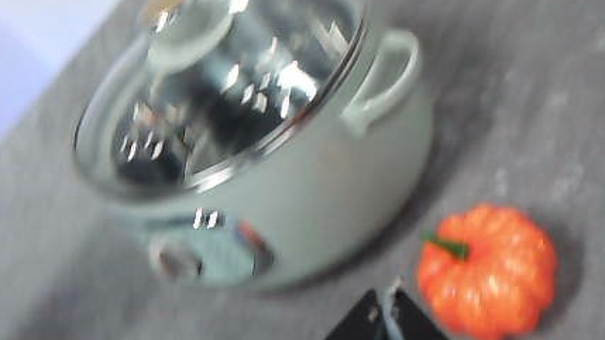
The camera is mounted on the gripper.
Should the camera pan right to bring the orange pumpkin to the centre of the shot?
yes
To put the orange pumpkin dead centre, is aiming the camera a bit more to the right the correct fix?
yes
